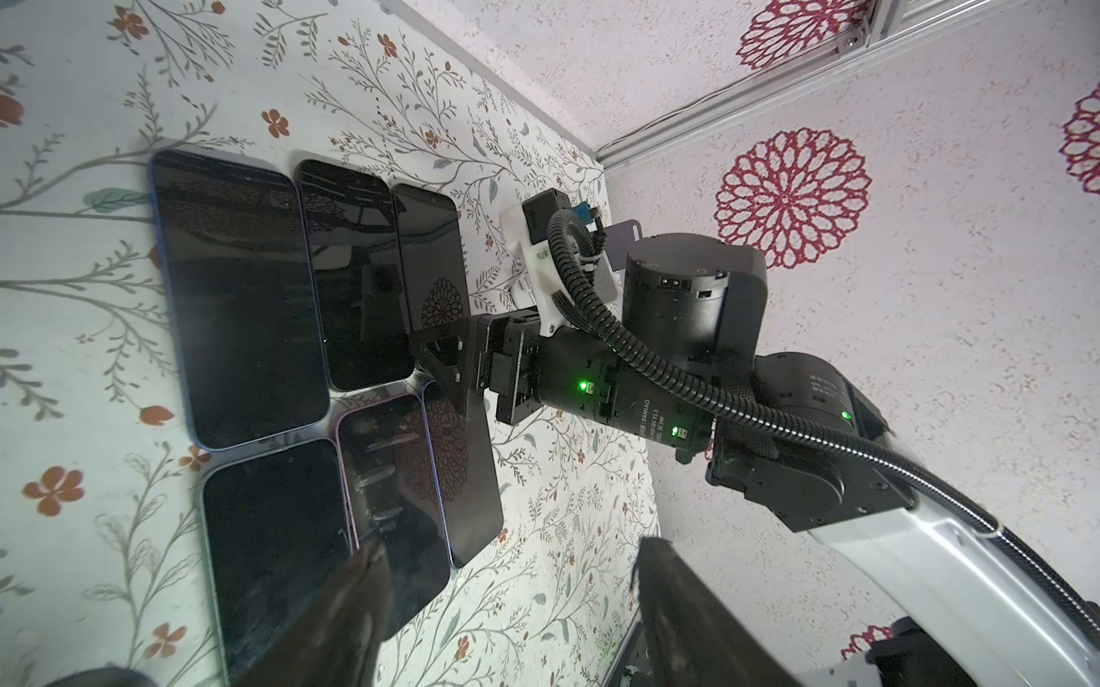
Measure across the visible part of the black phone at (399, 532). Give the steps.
Actual size ≈ 14.5 cm
Endpoints: (376, 405), (415, 615)
Apparent size = √((415 − 376)² + (615 − 405)²) = 214 px
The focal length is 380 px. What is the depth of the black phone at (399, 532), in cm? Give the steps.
Depth = focal length × actual size / apparent size = 380 × 14.5 / 214 = 25.7 cm
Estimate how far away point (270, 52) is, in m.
0.254
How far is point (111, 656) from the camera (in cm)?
16.4
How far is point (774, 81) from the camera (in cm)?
60.9
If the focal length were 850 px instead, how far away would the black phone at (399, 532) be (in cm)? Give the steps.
Depth = focal length × actual size / apparent size = 850 × 14.5 / 214 = 57.6 cm
